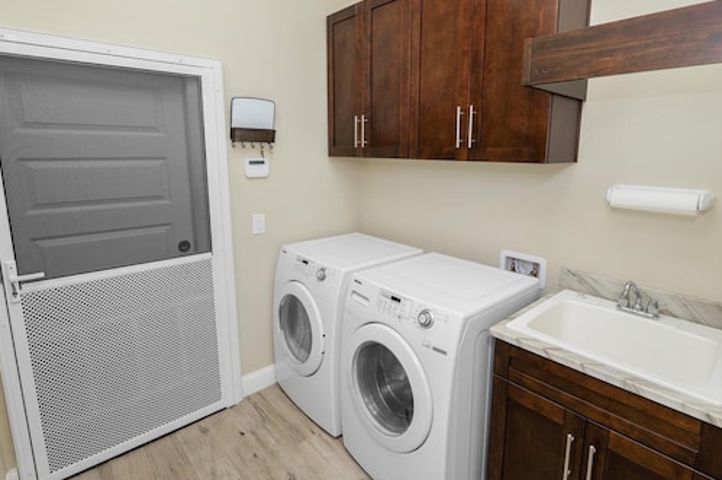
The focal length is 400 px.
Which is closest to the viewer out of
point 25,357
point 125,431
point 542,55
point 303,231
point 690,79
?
point 542,55

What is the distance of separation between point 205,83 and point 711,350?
2.44 meters

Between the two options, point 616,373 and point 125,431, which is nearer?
point 616,373

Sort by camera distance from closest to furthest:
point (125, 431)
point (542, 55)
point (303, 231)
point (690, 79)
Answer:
point (542, 55), point (690, 79), point (125, 431), point (303, 231)

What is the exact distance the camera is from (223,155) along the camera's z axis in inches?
85.3

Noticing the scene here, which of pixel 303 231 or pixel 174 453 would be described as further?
pixel 303 231

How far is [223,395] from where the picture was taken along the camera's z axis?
2445 mm

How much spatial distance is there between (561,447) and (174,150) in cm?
210

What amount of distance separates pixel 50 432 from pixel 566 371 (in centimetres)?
219

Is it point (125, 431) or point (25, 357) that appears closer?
point (25, 357)

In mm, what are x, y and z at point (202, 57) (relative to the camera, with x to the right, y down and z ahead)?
(-800, -930, 2035)

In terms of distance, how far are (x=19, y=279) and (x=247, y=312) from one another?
1.07 metres

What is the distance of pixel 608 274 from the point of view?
1.71 meters

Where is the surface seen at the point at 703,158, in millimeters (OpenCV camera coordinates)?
(1255, -298, 1394)

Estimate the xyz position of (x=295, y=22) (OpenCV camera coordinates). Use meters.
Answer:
(-0.39, -1.30, 2.34)

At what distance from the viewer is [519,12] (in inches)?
58.8

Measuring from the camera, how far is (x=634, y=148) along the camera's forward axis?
5.10 ft

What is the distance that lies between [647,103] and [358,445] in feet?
6.38

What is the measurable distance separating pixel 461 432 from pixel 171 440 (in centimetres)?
156

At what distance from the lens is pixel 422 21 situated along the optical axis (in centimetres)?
186

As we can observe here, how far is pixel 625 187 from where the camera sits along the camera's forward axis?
1.56m

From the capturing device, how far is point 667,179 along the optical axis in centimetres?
149

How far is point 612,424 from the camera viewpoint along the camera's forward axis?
1241 millimetres
